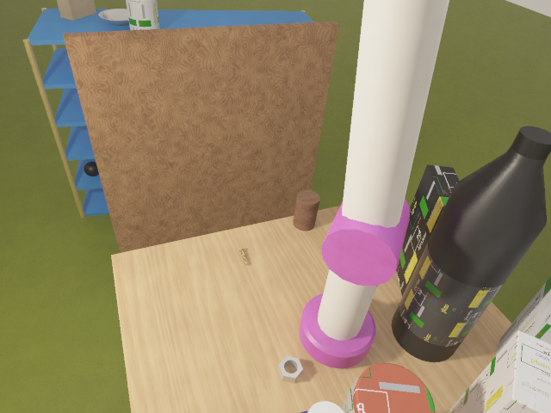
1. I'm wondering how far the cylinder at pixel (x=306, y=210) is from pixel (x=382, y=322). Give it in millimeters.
206
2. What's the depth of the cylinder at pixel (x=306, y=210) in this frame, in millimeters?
652
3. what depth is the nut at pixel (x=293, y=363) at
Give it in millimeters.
495
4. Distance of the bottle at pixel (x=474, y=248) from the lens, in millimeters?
390
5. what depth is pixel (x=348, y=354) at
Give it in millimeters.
481
